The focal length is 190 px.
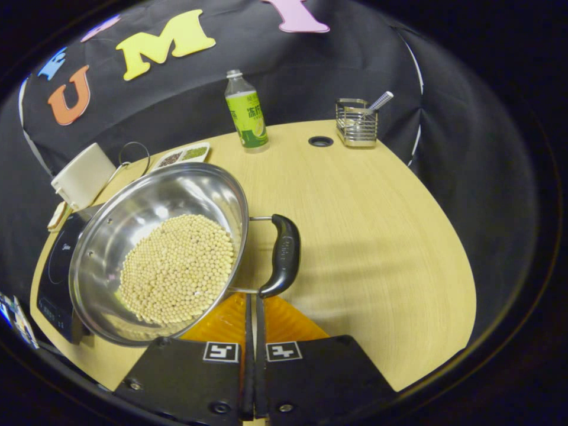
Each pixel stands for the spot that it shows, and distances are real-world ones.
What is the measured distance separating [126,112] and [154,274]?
28.45 inches

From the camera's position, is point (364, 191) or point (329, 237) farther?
point (364, 191)

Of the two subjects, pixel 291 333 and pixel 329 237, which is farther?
pixel 329 237

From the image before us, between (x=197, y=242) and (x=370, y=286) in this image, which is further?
(x=197, y=242)

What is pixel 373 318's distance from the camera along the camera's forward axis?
0.475 ft

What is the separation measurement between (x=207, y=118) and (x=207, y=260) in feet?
1.935

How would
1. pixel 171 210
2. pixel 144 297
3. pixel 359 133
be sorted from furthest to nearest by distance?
pixel 359 133 → pixel 171 210 → pixel 144 297

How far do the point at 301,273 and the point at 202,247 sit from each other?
0.123 m

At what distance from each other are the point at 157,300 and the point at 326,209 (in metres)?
0.252

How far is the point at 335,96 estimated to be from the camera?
0.535m

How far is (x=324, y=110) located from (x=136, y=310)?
0.769m

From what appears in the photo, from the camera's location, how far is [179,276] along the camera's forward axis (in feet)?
0.613

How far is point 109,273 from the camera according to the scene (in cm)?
17.5

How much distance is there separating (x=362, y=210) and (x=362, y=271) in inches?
3.79

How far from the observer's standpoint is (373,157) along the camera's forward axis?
33.3 cm

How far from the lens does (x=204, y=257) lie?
204 millimetres

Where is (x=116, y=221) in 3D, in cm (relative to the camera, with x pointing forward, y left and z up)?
(21.5, 26.2, -1.4)

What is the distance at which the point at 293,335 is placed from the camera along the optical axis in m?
0.080

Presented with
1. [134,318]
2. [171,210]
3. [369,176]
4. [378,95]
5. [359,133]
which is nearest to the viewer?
[134,318]

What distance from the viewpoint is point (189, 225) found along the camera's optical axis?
24.0 cm

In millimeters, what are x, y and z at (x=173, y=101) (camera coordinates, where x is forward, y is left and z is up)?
(470, 358, 452)

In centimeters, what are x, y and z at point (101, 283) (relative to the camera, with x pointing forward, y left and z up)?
(15.2, 24.7, -11.3)

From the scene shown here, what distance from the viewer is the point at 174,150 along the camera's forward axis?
0.491 m
